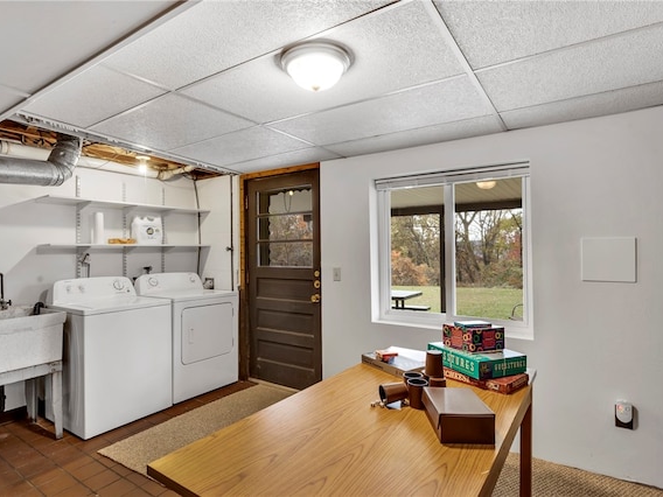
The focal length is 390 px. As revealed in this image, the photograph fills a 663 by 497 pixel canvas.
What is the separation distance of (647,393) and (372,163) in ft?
7.71

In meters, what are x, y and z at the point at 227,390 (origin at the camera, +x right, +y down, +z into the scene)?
(-1.03, 1.40, 3.79)

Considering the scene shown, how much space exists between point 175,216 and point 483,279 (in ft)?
10.7

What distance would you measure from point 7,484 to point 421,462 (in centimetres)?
259

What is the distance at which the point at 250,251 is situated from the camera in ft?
13.3

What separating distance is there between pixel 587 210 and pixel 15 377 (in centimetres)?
392

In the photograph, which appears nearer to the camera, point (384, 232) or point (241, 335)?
point (384, 232)

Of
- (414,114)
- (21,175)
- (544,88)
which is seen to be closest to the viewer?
(544,88)

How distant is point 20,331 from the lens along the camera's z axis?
258 cm

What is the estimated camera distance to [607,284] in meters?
2.38

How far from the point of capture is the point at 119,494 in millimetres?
2200

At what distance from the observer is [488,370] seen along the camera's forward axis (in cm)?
165

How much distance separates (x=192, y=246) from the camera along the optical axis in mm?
4315

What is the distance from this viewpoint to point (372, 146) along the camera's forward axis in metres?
3.01

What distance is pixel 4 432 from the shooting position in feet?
9.38

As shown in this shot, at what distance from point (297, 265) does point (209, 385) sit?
4.72ft

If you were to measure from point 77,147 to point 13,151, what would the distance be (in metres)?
0.55

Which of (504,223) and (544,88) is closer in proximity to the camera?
(544,88)

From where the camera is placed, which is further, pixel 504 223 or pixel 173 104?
pixel 504 223

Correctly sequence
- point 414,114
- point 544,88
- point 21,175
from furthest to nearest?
point 21,175
point 414,114
point 544,88

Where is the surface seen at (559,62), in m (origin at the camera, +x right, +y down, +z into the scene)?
(0.98, -0.80, 1.68)

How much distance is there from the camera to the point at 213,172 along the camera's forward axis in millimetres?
4052

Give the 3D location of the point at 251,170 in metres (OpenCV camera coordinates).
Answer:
(-0.80, -0.78, 3.86)
